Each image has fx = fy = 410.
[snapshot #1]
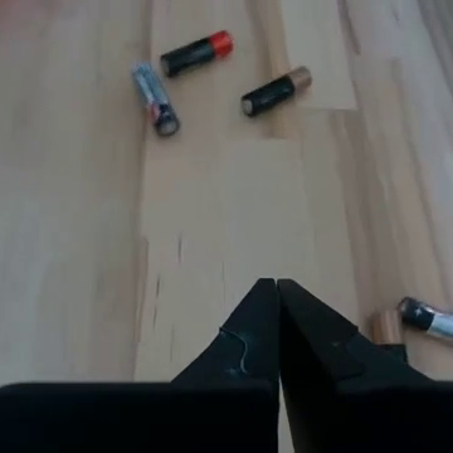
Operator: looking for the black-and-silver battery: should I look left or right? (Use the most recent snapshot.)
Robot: Right
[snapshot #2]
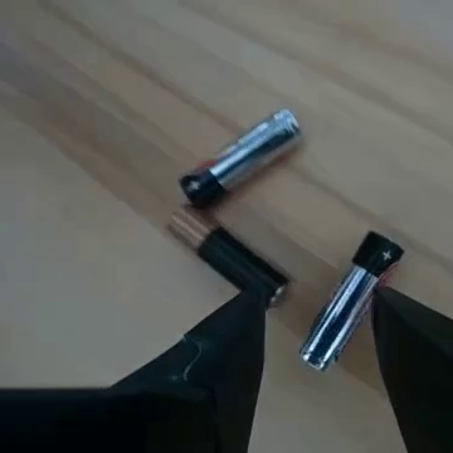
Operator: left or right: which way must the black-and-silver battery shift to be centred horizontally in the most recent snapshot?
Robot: Left
